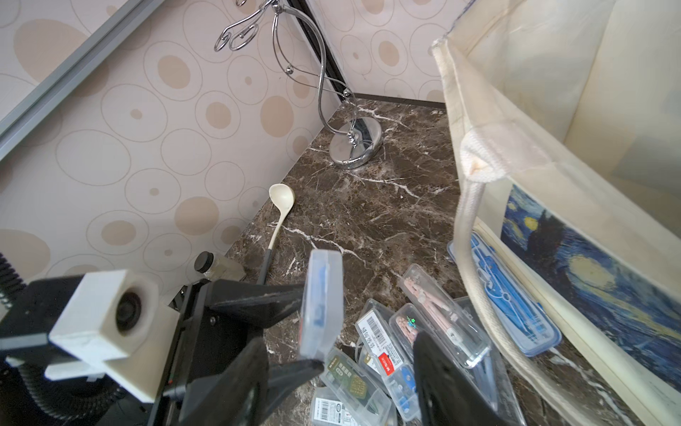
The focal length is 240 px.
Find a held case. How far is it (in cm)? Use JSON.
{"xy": [321, 302], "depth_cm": 11.4}
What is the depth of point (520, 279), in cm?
31.6
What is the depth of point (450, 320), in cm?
30.8
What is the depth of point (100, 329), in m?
0.102
